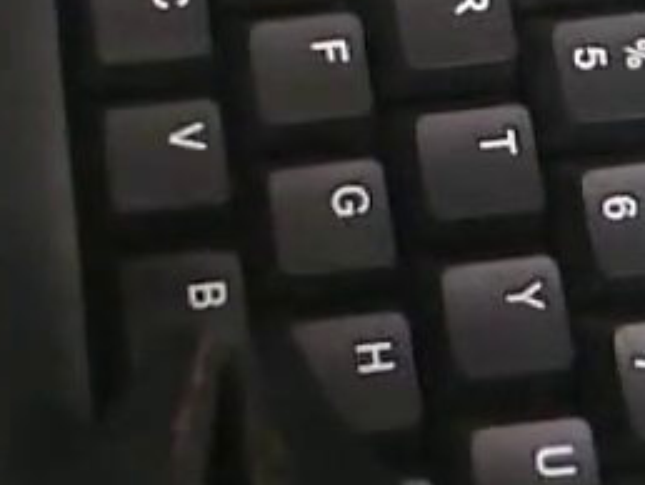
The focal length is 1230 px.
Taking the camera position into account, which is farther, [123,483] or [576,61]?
[576,61]

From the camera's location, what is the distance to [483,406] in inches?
5.81

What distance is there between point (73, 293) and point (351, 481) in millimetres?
63

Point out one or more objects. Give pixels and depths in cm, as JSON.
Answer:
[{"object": "keyboard", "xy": [411, 16], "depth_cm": 15.3}]

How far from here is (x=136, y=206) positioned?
14.5 cm

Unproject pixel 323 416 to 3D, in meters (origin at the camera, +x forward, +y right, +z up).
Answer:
(0.098, 0.000, -0.013)

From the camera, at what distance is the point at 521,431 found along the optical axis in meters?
0.147

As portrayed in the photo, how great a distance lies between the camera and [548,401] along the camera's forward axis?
149 mm

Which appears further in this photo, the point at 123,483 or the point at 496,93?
the point at 496,93

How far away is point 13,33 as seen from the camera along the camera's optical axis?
146 mm

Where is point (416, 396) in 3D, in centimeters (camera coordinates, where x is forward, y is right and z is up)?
(14.6, 1.1, -1.8)

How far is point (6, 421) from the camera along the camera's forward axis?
14.1 cm

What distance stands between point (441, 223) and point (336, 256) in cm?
1.3

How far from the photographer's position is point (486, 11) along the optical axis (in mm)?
154

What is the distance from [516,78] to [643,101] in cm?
1.5

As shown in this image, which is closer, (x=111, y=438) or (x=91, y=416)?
(x=111, y=438)

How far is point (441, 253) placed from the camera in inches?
5.92
